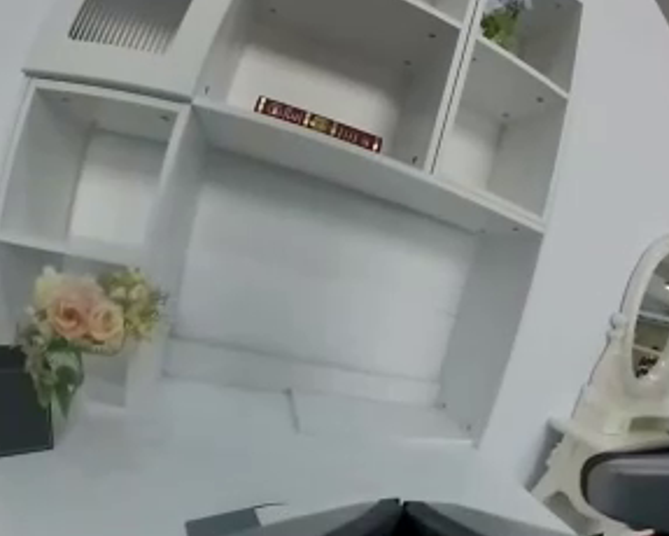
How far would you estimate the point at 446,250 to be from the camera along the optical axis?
2.930ft

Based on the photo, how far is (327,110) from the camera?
81.7 cm

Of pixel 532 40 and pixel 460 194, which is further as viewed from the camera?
pixel 532 40

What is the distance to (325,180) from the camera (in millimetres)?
824

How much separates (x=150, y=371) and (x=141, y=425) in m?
0.131

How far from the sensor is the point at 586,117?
0.952 meters

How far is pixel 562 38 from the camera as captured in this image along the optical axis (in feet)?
2.374

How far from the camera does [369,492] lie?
458 mm

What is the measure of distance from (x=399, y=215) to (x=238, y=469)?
65.7 centimetres

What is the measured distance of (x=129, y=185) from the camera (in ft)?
2.434

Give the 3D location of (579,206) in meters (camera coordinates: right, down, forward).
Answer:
(0.769, -0.226, 0.969)

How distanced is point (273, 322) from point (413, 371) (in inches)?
15.30

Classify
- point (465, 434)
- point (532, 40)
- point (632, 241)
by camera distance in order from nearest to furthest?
point (465, 434), point (532, 40), point (632, 241)

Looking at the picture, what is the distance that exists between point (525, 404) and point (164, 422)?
40.92 inches

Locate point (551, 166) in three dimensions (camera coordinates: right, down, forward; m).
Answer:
(0.462, -0.239, 0.680)

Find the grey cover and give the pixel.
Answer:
(231, 527)

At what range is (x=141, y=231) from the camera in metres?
0.751
